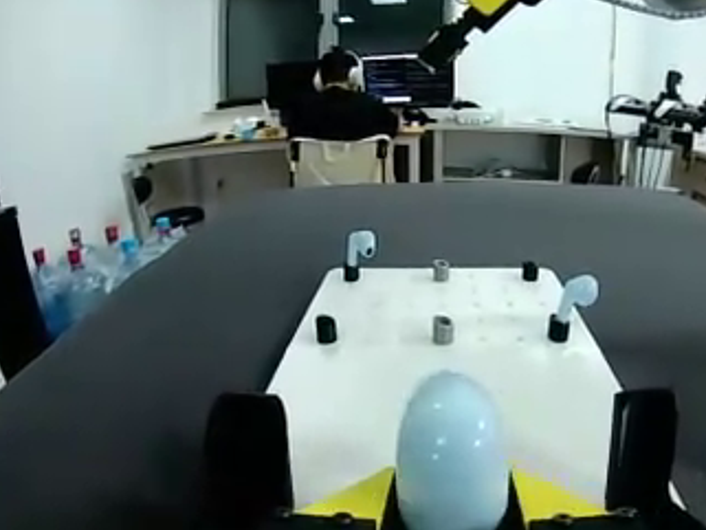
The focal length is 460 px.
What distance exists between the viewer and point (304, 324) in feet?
0.853

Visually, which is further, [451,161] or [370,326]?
[451,161]

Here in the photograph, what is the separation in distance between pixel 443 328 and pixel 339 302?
0.080 metres

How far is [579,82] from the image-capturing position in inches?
96.80

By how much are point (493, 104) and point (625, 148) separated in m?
0.837

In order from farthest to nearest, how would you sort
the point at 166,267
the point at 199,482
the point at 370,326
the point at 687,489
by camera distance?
the point at 166,267
the point at 370,326
the point at 199,482
the point at 687,489

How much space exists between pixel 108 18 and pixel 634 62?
312.1cm

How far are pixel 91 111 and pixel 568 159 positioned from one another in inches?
105.12

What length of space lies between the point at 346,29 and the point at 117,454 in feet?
9.948

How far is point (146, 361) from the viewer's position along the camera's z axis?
0.248 m

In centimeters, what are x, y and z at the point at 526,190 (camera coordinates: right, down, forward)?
(23.6, -10.6, 60.2)

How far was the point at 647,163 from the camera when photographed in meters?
2.107

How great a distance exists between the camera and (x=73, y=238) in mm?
1785

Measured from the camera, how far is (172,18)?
2.640 metres

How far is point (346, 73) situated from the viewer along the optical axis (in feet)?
5.962

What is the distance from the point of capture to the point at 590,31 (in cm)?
234.4

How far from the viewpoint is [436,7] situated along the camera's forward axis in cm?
260.5

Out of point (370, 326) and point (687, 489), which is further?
point (370, 326)

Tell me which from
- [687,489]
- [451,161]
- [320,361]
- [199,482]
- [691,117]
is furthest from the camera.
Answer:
[451,161]

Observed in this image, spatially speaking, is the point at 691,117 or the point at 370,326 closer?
the point at 370,326

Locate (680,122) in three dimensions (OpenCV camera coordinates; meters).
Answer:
(1.403, -0.676, 1.604)

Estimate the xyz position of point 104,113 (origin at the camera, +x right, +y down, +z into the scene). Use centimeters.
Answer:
(-138.8, -82.2, 217.5)

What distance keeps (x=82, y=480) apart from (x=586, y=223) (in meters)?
0.488
